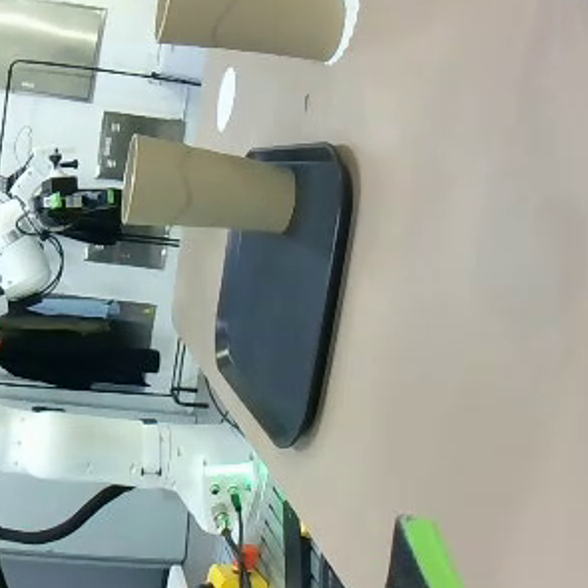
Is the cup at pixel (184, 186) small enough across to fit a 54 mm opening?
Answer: Nope
